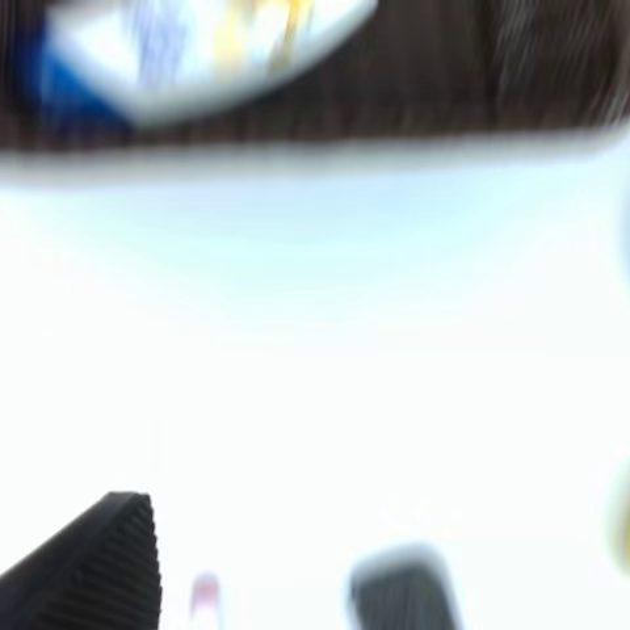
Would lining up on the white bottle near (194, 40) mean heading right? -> nope
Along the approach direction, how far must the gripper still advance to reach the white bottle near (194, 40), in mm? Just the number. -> 262
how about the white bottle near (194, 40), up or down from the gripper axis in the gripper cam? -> up
